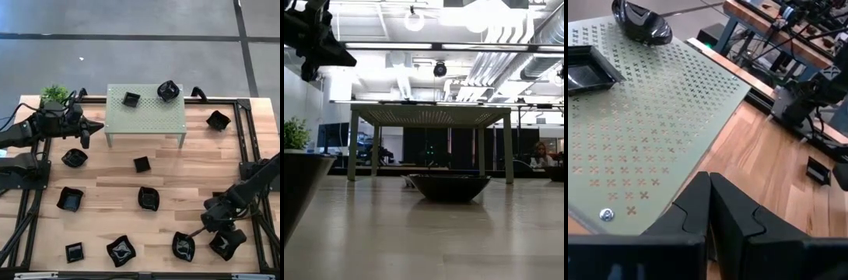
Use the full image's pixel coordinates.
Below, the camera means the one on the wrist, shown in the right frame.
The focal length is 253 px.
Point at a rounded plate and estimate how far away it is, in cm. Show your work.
Location: (640, 19)
Edge pixels: (612, 13), (672, 37)
Size in the image = sqrt((672 - 612)^2 + (37 - 13)^2) = 65 px
True size: about 8.4 cm
Depth = focal length * true size / size in the image = 253 * 8.4 / 65 = 32.7 cm
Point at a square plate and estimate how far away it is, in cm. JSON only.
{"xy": [579, 66], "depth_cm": 24.5}
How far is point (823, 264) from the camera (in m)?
0.036
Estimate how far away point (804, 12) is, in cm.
138.0
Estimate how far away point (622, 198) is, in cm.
17.4
